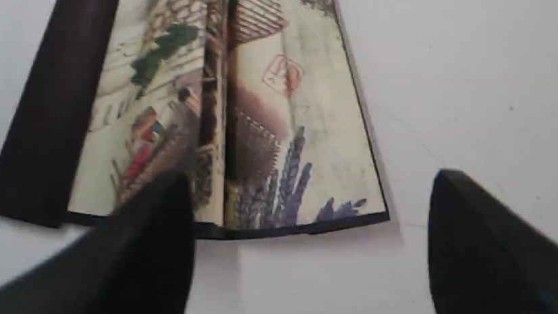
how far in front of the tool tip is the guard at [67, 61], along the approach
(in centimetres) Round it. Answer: ~13 cm
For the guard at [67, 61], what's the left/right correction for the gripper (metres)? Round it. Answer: 0.09 m left
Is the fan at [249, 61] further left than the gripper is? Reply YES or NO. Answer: YES
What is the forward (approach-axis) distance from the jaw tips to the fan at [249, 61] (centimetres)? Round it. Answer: ~14 cm
